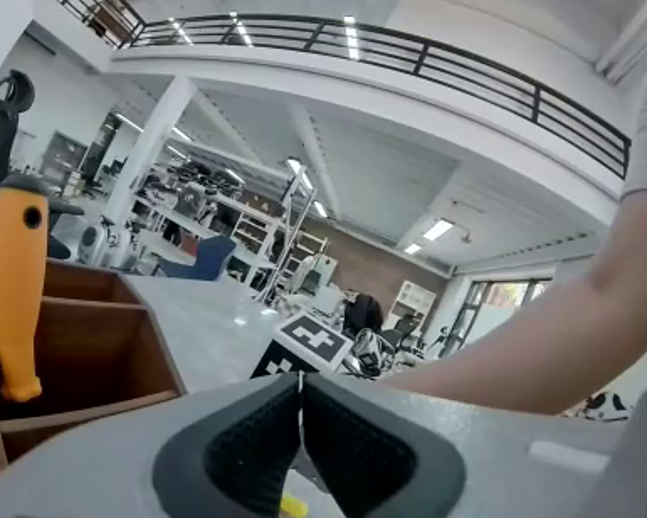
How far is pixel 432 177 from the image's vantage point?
3.214 m

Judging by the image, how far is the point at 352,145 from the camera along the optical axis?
3.346m

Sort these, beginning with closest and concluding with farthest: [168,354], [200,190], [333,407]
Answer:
[333,407] < [168,354] < [200,190]

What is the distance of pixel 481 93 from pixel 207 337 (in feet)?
10.427

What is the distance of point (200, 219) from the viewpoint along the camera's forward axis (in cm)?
280.9

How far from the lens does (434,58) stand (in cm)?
224.6

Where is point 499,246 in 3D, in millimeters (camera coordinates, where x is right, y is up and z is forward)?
(3176, 201, 4132)

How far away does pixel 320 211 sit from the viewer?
215.29 inches

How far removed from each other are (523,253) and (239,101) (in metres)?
5.207

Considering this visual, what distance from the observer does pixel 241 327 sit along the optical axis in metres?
0.692

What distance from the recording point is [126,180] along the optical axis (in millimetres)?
2506

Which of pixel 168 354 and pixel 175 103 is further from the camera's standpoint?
pixel 175 103

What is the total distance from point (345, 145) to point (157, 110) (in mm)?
2588

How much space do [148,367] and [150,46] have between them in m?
4.884

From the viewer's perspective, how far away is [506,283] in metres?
4.696

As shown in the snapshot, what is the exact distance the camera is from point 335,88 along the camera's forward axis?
213.6 cm

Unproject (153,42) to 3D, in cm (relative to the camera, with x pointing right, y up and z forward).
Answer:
(-282.8, 371.1, 291.5)

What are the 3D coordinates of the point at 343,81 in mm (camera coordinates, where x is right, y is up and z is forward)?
(222, 1696, 2126)

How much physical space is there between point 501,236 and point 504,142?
7.832 ft

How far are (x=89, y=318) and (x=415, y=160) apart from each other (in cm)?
348.1

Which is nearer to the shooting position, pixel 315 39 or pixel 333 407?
pixel 333 407

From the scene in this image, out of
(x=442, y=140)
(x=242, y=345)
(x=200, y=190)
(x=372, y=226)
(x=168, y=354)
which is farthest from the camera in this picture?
(x=372, y=226)

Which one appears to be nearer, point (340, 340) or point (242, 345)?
point (340, 340)
